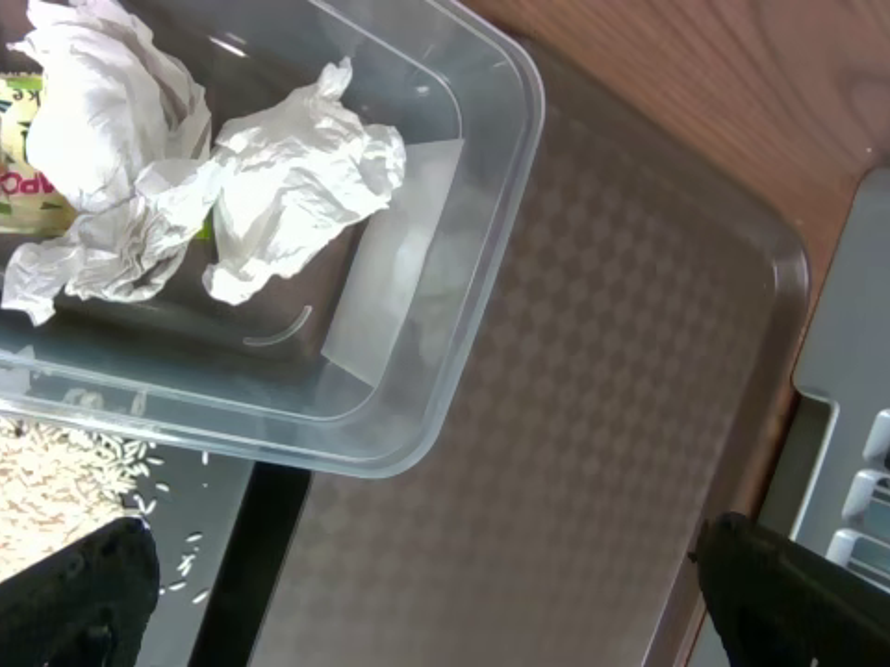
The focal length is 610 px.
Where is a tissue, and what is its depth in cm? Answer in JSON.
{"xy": [310, 165], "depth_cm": 18.5}
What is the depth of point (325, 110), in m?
0.19
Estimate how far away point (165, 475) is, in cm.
23.8
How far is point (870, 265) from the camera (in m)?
0.40
